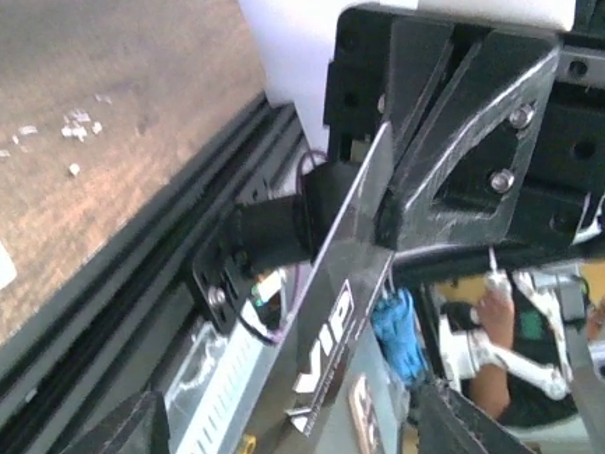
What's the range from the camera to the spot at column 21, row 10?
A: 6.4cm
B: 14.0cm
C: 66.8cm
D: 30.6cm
D

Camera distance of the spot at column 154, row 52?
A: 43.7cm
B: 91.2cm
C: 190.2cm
A

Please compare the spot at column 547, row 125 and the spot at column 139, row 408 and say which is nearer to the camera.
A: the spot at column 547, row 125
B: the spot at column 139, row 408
B

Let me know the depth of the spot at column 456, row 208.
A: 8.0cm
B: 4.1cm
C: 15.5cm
C

